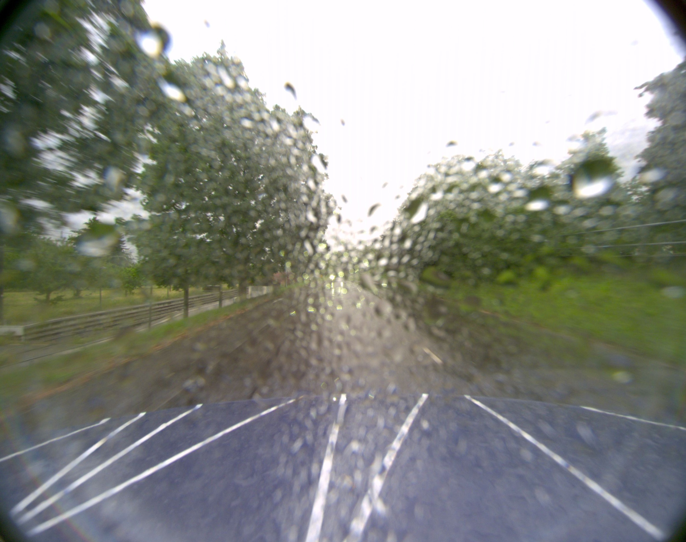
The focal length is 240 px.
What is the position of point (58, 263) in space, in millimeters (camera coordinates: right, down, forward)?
(-28636, -1045, 24104)

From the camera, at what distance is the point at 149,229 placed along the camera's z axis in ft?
36.5

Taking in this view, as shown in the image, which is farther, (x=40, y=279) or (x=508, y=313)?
(x=40, y=279)

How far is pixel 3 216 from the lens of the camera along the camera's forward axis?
3461mm

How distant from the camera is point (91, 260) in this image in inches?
1033

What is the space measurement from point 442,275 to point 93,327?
90.8ft

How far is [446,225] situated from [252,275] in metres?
12.5

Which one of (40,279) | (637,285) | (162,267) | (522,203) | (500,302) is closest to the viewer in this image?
(637,285)

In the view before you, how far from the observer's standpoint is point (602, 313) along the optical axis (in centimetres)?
590

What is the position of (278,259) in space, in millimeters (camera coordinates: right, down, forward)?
(-4447, -974, 16295)

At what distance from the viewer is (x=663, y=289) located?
5.87 m

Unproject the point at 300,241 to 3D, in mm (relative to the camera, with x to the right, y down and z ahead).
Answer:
(-2321, -1690, 12682)

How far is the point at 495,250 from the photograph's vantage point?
381 inches

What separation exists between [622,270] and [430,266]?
403 inches

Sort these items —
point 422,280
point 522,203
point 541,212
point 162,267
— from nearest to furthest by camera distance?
point 541,212
point 522,203
point 162,267
point 422,280

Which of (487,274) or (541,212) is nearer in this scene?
(541,212)

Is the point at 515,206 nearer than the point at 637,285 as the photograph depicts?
No

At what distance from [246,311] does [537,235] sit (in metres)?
11.4

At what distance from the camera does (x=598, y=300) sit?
248 inches

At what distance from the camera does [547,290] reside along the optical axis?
27.5 feet

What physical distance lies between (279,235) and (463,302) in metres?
9.81

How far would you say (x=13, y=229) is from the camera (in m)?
4.27

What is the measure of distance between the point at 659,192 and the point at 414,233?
12333mm
